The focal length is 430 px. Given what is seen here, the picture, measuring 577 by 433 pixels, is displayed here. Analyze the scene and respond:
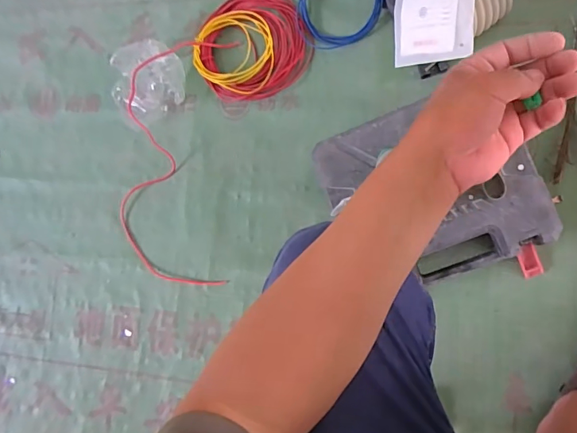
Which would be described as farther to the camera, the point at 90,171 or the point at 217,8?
the point at 90,171

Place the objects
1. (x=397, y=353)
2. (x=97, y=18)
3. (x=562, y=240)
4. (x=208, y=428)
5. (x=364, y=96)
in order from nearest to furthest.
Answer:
(x=208, y=428)
(x=397, y=353)
(x=562, y=240)
(x=364, y=96)
(x=97, y=18)

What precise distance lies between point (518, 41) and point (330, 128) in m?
0.43

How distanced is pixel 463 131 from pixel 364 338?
0.16 metres

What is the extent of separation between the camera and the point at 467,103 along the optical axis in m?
0.28

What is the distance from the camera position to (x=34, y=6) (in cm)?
89.5

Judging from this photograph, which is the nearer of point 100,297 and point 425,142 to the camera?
point 425,142

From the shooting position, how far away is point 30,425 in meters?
0.92

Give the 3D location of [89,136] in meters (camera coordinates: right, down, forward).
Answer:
(-0.354, -0.148, 0.855)

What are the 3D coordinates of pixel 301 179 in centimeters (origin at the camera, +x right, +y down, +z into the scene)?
(2.7, -6.3, 73.7)

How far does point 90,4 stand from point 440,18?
638 millimetres

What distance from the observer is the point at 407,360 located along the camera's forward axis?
0.35m

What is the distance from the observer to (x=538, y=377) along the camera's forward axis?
60.8 cm

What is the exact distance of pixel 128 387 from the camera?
84.7 centimetres

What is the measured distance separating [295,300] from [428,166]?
13.0 cm

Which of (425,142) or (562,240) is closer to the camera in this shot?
(425,142)

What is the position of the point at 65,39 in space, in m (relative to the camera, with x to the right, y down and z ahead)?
(-0.399, -0.325, 0.860)

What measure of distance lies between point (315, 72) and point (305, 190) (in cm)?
20.2

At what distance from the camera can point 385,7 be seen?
67.3 cm

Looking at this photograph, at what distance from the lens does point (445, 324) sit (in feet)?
2.13

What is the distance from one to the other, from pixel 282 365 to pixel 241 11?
643mm

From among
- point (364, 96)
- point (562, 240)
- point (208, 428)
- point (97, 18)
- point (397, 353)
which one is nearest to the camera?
point (208, 428)

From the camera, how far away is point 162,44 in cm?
77.4
